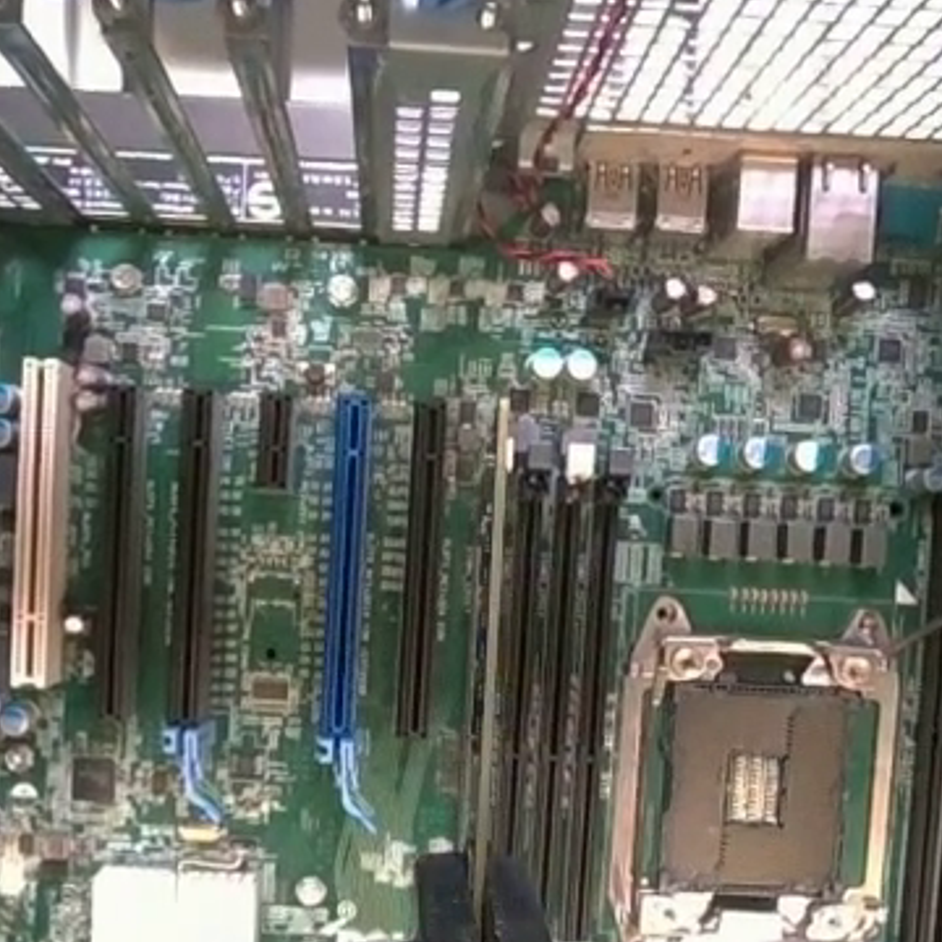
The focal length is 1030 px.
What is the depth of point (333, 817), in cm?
28.2
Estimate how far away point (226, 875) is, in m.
0.280
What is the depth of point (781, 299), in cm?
27.6
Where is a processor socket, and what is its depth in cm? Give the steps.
Location: (754, 786)
Edge pixels: (614, 781), (891, 801)
Apparent span = √((891 − 614)² + (801 − 781)²) = 278 px
Physical span ≈ 7.8 cm
Distance = focal length × physical span / apparent span = 1030 × 7.8 / 278 = 28.9 cm
